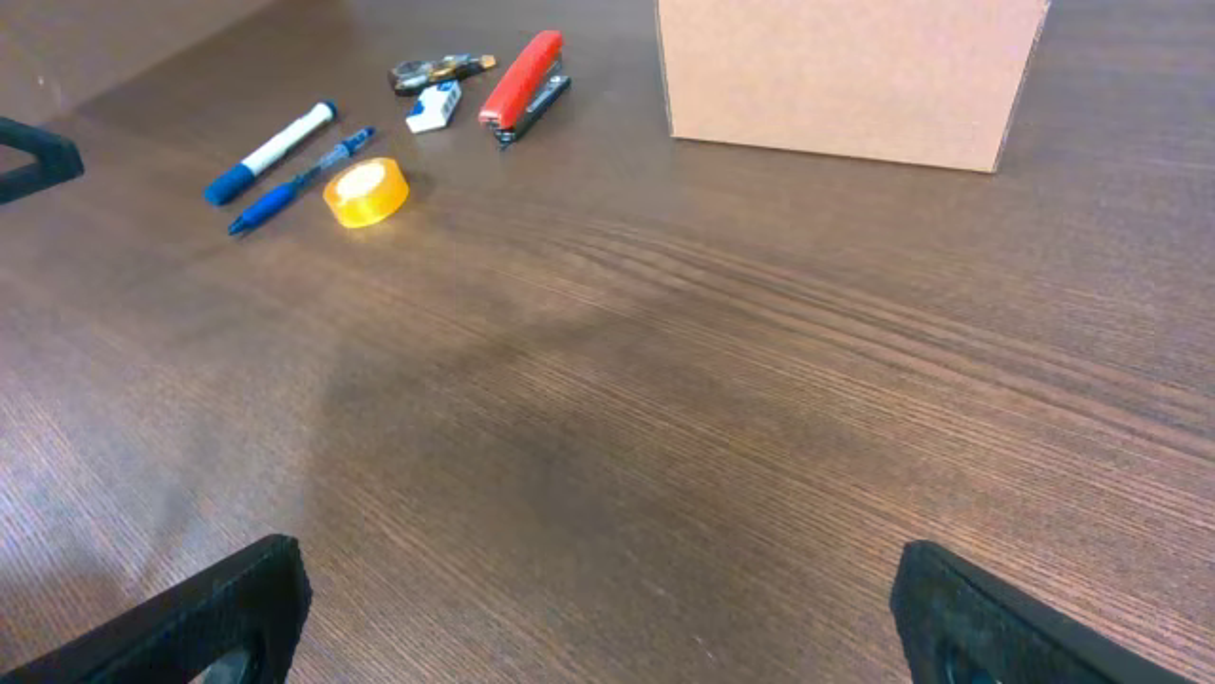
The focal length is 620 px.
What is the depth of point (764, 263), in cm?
31.8
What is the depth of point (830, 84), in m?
0.336
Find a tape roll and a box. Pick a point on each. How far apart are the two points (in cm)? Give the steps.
Tape roll: pixel (369, 189), depth ≈ 41.7 cm
Box: pixel (876, 78), depth ≈ 32.2 cm
Difference in the image plane ≈ 30.4 cm
Depth difference = 41.7 - 32.2 = 9.5 cm
Distance = √(difference in the image plane² + depth difference²) = √(30.4² + 9.5²) = 31.8 cm
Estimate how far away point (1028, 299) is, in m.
0.268
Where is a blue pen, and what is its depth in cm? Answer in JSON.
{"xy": [285, 192], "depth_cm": 46.8}
